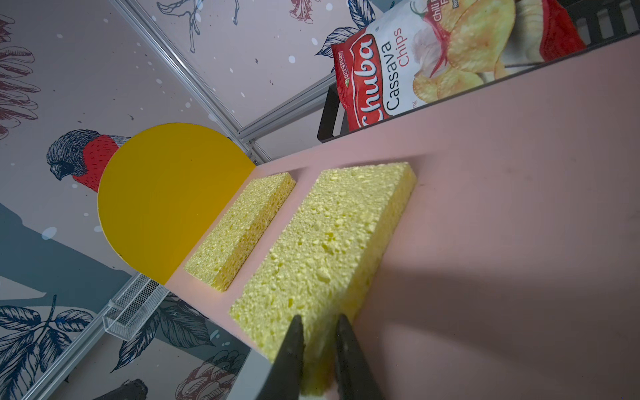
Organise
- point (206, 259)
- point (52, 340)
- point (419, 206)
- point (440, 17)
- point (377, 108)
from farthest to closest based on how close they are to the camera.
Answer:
point (52, 340) > point (377, 108) > point (440, 17) > point (206, 259) > point (419, 206)

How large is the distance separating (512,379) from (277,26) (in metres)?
0.564

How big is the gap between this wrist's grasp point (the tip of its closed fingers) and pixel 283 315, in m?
0.019

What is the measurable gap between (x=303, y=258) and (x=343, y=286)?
0.104 ft

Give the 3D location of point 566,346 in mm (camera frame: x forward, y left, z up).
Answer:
(64, -70, -40)

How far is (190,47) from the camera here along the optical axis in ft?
1.933

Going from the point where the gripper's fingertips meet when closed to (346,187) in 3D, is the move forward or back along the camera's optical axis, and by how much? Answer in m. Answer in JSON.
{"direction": "forward", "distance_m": 0.057}

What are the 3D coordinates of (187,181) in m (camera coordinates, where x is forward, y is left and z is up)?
(0.299, 0.175, 0.019)

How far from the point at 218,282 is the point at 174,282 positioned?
0.390 feet

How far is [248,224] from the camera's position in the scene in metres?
0.208

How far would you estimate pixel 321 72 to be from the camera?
48.9 centimetres

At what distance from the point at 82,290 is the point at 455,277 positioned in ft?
2.336

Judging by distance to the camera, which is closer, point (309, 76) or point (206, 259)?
point (206, 259)

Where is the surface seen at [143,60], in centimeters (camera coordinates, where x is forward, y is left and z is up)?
(58.5, 45.9, 33.2)

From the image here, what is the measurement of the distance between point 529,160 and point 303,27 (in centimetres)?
46.3

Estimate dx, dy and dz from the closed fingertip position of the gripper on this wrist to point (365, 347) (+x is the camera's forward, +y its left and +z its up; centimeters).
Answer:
(0.2, -2.1, -1.0)

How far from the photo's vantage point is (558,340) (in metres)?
0.065

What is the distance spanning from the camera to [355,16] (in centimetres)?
39.0

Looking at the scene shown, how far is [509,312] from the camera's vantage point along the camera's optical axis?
7.6 centimetres

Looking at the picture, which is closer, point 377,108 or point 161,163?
point 161,163

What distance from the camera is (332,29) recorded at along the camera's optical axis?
0.420 meters

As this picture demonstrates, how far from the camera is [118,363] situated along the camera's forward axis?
51.8cm

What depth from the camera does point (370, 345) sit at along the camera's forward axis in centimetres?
9.5

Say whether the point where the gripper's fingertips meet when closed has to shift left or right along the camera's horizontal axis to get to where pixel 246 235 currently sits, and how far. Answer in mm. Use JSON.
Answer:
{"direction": "left", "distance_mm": 64}

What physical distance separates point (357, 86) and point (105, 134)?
0.591 m

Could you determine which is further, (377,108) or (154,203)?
(377,108)

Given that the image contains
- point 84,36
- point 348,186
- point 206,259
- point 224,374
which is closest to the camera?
point 348,186
